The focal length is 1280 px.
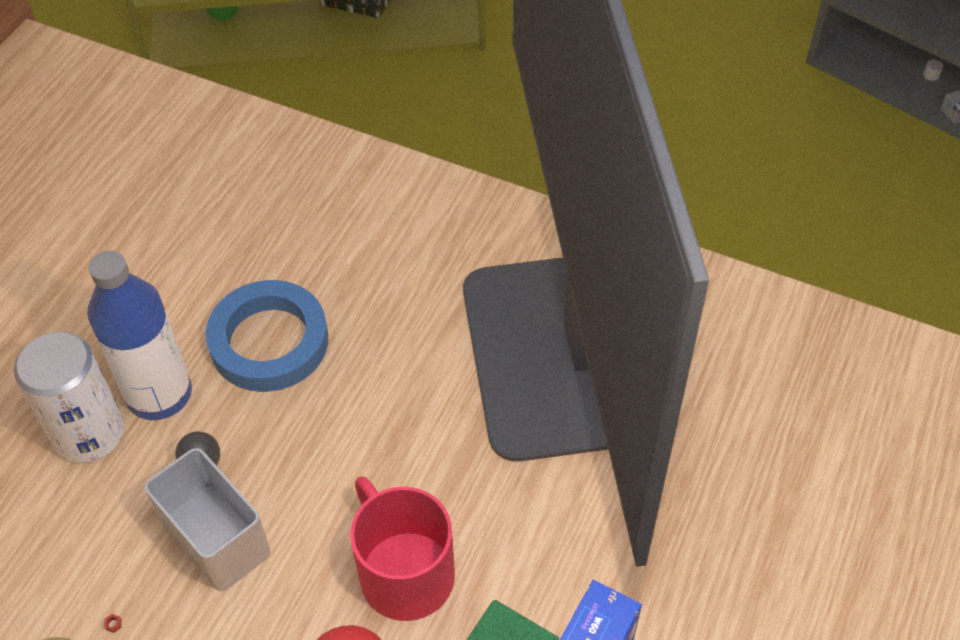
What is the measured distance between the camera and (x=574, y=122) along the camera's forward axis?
970mm

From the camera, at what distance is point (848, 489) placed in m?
1.140

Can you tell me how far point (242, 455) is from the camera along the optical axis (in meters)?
1.168

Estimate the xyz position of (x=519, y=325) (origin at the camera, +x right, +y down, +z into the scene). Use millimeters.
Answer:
(38, 5, 1236)

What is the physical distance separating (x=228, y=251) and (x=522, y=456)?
1.257 feet

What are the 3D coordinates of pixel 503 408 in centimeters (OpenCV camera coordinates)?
(2.2, 8.2, 118.2)

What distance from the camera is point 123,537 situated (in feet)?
3.681

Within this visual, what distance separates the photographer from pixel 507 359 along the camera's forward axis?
47.76 inches

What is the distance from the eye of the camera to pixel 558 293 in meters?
1.257

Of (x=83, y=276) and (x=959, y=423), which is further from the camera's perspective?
(x=83, y=276)

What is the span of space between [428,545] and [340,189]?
1.392 feet

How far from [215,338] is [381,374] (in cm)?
16.1

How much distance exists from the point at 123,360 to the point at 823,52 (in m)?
1.814

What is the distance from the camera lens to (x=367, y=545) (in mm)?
1090

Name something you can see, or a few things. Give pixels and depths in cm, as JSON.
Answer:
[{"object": "monitor", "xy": [607, 265], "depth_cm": 90.8}, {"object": "can", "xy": [69, 396], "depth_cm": 107.7}]

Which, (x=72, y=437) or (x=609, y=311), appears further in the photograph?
(x=72, y=437)

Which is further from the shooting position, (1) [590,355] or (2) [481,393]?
(2) [481,393]

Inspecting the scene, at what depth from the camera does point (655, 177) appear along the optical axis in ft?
2.371
